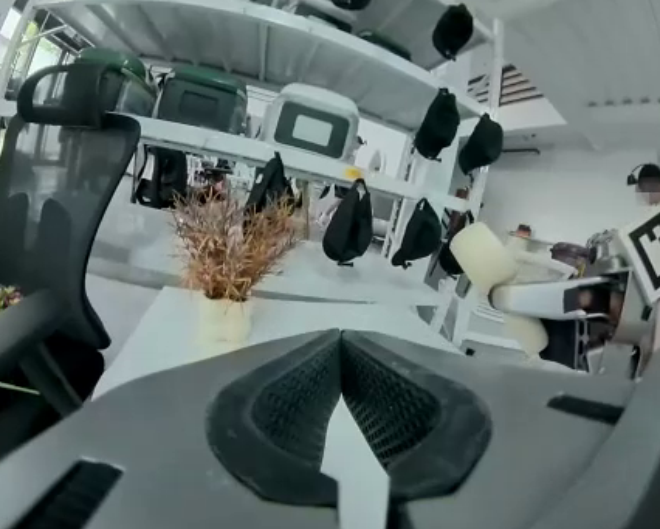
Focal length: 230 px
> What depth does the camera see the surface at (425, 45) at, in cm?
Around 83.3 centimeters.
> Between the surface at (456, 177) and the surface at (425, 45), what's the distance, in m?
Looks like 3.812 meters.
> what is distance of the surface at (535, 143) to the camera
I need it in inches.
I'd estimate 110.2 inches.
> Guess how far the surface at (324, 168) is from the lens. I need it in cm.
The depth is 64.1 centimeters.
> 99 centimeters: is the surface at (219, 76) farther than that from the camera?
No
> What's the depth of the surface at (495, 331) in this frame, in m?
Looks like 1.022 meters.
